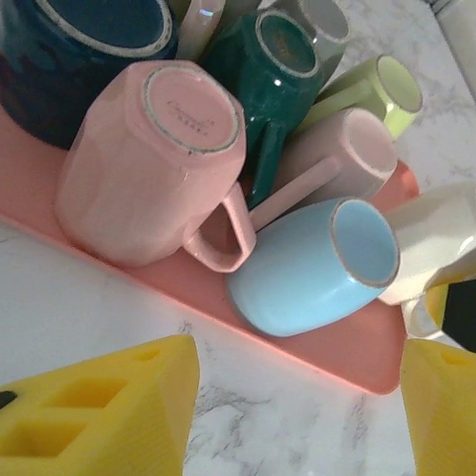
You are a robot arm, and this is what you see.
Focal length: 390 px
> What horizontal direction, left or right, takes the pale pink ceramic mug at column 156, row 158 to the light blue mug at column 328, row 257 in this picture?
Right.
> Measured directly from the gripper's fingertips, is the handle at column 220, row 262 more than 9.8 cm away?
Yes.
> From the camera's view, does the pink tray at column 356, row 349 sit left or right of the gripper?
Right.
